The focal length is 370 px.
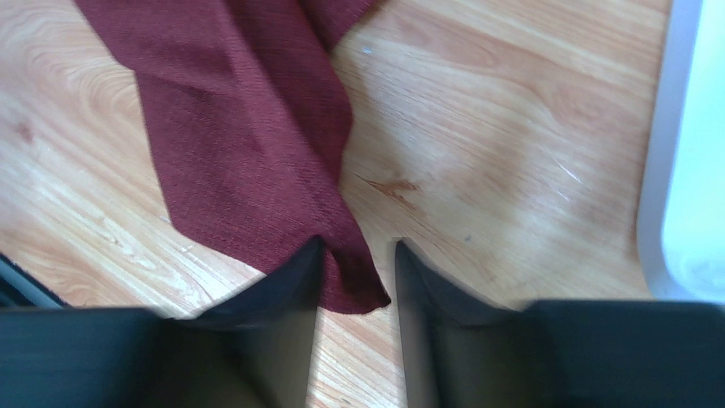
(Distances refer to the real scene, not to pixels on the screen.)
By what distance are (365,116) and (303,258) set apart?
7.3 centimetres

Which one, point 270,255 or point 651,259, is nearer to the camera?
point 651,259

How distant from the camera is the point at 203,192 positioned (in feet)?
0.587

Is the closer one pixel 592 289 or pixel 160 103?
pixel 592 289

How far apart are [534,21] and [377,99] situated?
64 mm

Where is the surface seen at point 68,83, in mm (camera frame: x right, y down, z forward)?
(-178, -74, 222)

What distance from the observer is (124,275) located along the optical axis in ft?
0.805

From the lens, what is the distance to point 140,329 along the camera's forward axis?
34 mm

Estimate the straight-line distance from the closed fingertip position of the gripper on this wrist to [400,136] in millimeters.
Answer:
50

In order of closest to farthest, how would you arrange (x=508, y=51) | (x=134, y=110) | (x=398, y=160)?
(x=508, y=51) → (x=398, y=160) → (x=134, y=110)

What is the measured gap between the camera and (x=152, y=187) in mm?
217

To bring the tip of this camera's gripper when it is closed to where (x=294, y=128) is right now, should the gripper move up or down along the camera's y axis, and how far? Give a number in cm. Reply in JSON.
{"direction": "up", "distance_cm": 4.5}

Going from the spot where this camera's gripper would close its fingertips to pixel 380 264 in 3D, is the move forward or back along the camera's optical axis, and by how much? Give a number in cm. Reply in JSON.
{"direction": "forward", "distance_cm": 2.4}

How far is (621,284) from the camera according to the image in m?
0.139

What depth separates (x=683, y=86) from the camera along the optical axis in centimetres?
10.5

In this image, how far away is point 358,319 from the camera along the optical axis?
0.610 ft

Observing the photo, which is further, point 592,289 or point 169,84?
point 169,84

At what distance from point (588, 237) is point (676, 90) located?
0.056 m

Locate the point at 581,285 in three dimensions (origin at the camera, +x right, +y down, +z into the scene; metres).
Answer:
(0.089, 0.033, 0.144)

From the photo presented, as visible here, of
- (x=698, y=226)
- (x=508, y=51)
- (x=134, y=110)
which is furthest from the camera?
(x=134, y=110)

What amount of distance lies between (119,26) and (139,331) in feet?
0.624

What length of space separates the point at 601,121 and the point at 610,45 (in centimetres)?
2.5

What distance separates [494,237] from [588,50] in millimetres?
76

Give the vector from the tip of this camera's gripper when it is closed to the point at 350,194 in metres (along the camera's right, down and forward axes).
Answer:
(-0.003, -0.021, 0.021)

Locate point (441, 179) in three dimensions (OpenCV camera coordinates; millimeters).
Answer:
(35, -10, 154)

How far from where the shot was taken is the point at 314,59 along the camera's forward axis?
0.478ft

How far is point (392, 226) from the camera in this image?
0.167 metres
